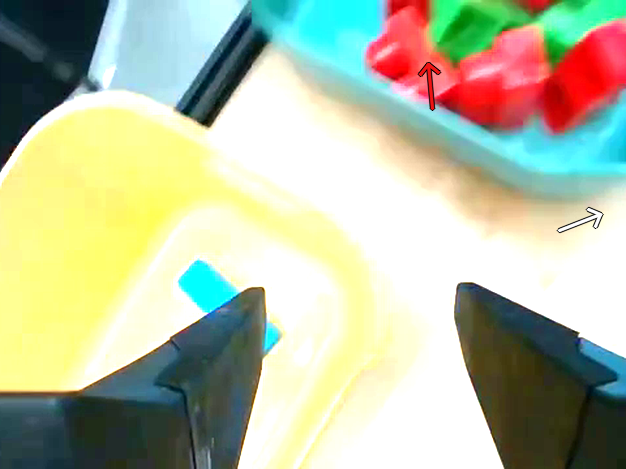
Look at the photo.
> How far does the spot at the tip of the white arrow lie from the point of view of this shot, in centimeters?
25.4 cm.
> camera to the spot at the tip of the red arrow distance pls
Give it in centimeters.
25.1 cm.
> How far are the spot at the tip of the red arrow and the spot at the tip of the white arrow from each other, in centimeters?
13.9 cm.
